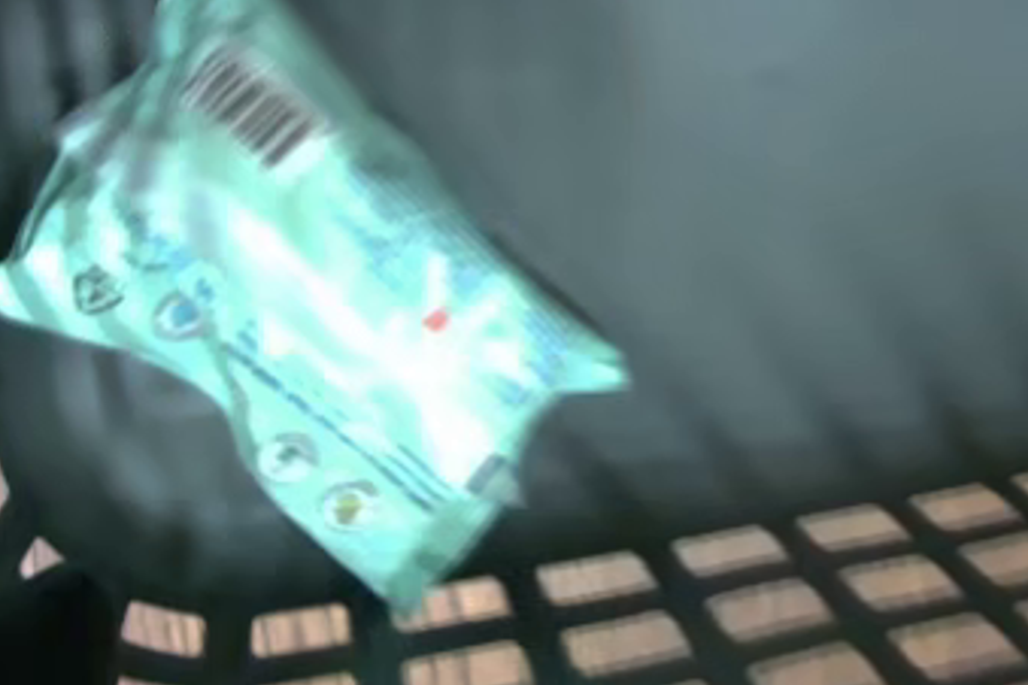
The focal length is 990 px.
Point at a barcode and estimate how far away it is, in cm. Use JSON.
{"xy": [247, 101], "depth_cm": 19.4}
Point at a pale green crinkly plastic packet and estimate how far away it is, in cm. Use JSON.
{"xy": [247, 243], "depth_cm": 19.6}
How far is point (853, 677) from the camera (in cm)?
22.0
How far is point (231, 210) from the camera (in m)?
0.193
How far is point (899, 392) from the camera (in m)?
0.284
